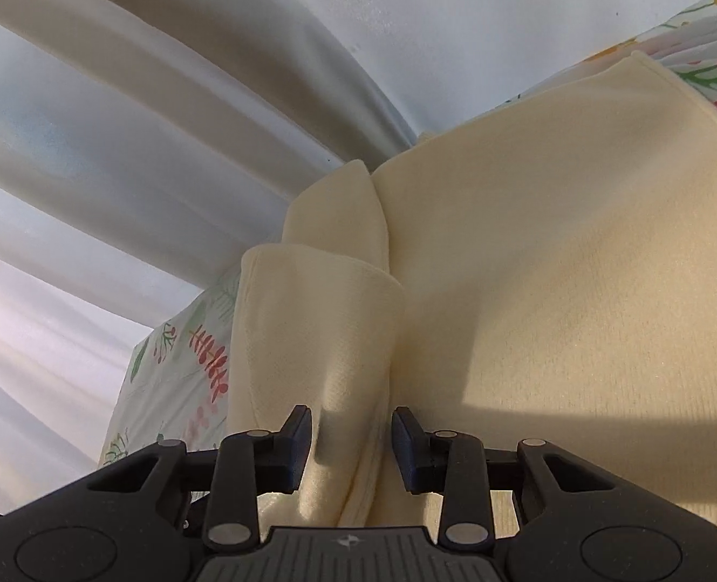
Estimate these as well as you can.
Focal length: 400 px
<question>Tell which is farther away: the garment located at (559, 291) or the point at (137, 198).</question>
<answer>The point at (137, 198)</answer>
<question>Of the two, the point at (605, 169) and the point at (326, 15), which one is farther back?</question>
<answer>The point at (326, 15)</answer>
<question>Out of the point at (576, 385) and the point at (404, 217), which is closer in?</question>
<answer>The point at (576, 385)</answer>
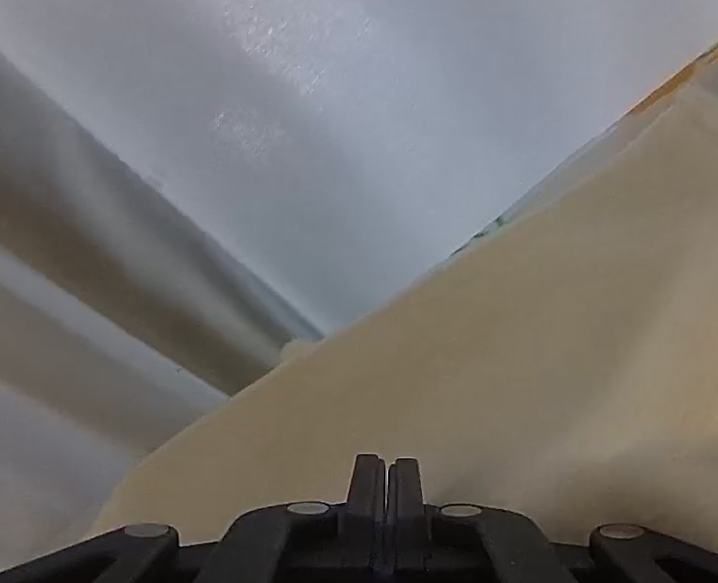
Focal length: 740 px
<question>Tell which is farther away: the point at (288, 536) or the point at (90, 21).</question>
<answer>The point at (90, 21)</answer>
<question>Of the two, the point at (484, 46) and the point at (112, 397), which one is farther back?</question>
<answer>The point at (112, 397)</answer>
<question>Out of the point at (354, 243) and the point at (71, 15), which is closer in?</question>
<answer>The point at (71, 15)</answer>
